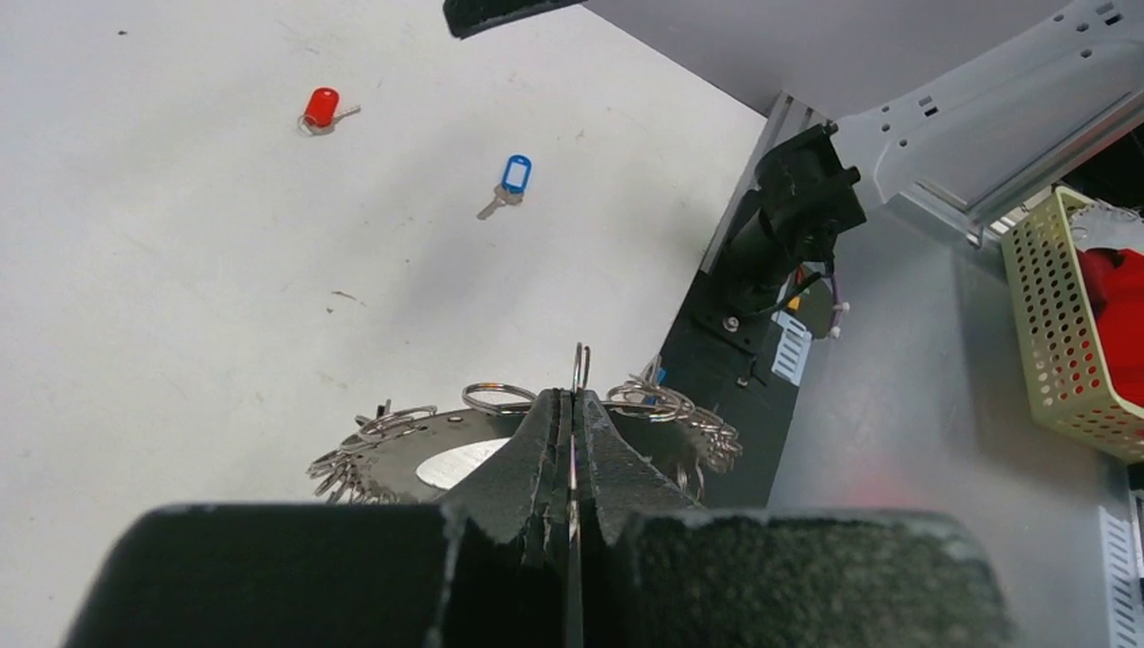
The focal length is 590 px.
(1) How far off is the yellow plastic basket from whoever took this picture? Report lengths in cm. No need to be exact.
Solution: Depth: 56 cm.
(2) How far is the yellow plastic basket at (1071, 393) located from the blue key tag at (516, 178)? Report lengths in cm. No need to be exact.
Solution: My estimate is 57 cm.
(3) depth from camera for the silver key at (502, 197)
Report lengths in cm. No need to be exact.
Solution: Depth: 52 cm.
